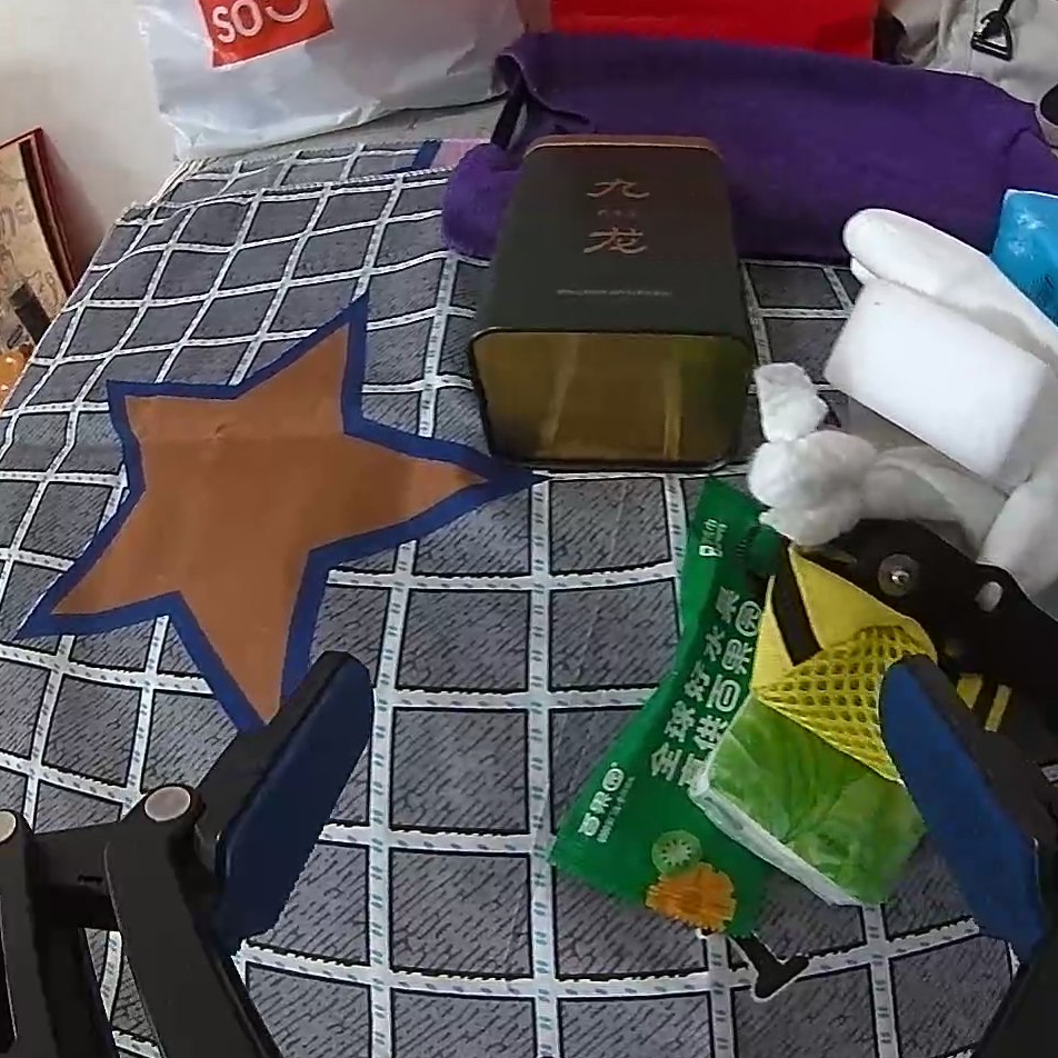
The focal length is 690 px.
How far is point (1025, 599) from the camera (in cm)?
14.4
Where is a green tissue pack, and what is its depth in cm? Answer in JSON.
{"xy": [805, 802], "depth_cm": 13.8}
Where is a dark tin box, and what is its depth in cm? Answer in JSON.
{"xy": [614, 315], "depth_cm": 18.2}
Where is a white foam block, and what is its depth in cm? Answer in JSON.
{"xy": [948, 380], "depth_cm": 13.6}
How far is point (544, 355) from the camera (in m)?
0.187
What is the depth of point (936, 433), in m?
0.138
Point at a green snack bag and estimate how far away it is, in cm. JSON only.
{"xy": [681, 735], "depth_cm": 16.9}
